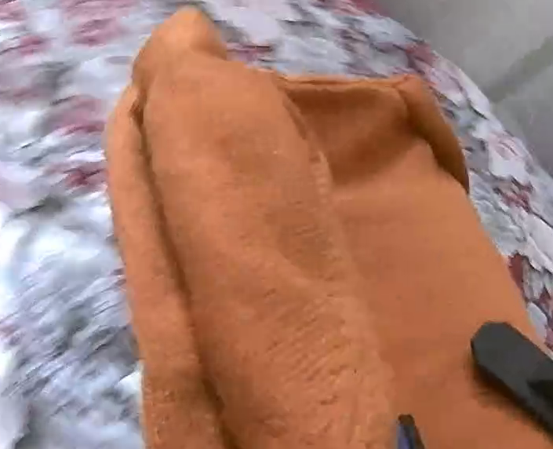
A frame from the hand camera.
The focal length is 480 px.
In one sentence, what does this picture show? It shows a folded orange fleece-like cloth item resting on a flower-patterned cover, with dark gripper tips near the lower right.
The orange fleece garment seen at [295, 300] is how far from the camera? ~100mm.
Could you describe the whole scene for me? A piece of soft orange fabric, partly folded over itself, lies on a floral cloth patterned in white, grey and dark pink. Dark gripper tips poke in at the lower right, and a plain grey surface shows in the upper right corner. The picture is somewhat blurry.
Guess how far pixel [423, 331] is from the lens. ~145mm.
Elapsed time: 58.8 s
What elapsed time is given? 58.8 s
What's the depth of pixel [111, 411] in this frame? ~227mm.
